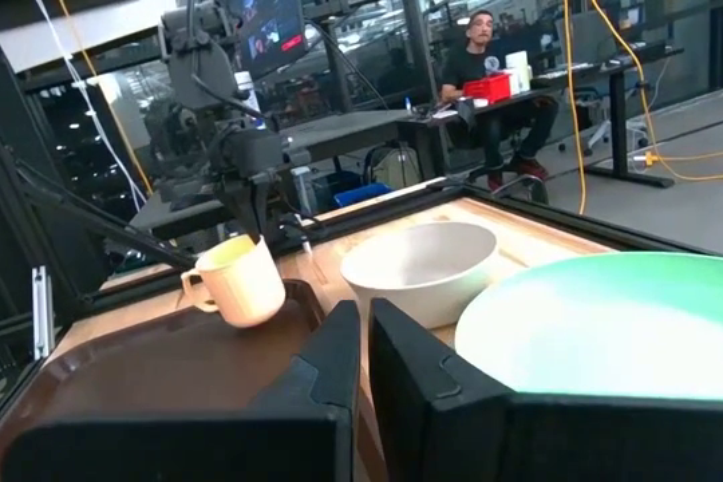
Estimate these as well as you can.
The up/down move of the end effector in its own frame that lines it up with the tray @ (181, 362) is 10.0 in down.
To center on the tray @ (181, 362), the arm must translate left.
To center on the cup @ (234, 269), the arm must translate left.
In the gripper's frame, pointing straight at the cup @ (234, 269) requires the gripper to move down.
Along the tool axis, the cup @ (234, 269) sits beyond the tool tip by 13.9 in.
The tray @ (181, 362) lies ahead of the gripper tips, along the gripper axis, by 12.9 in.
